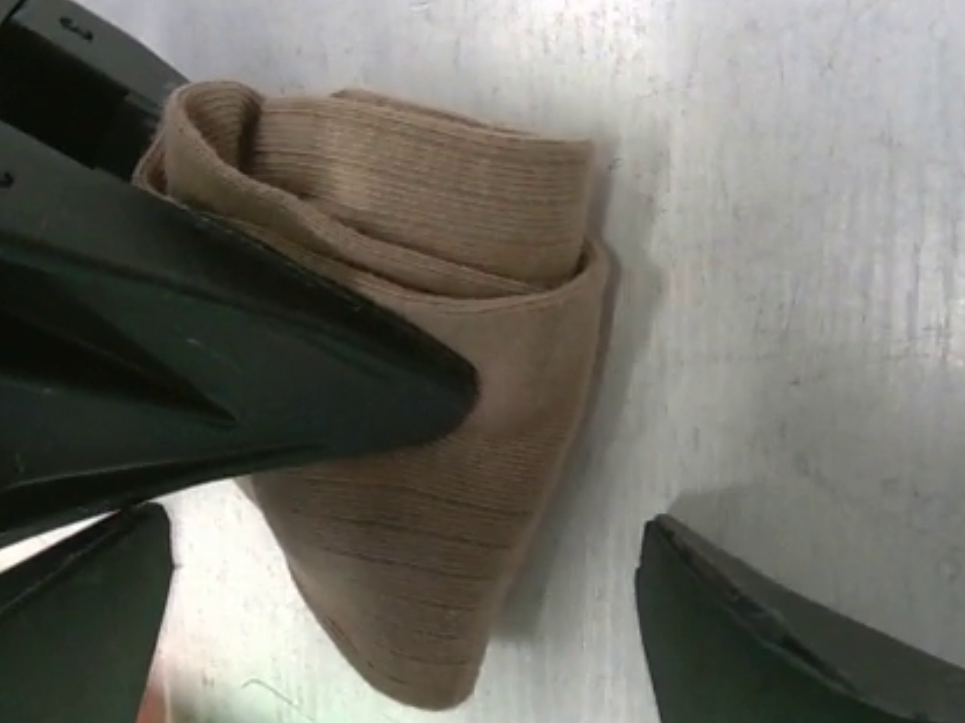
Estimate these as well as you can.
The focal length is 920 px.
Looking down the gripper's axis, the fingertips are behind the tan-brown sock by 2.9 centimeters.
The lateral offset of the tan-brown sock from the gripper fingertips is 0.6 centimeters to the right.
